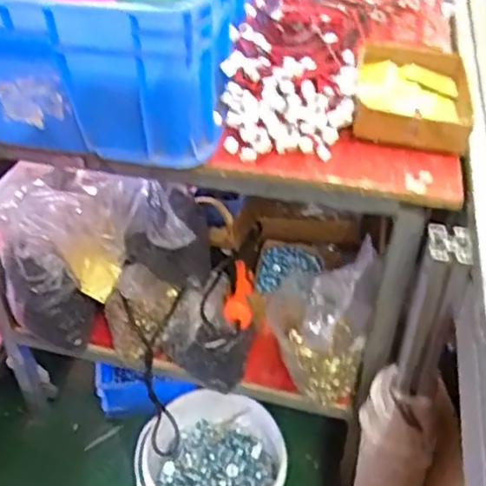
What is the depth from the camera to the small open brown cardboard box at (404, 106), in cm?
79.3
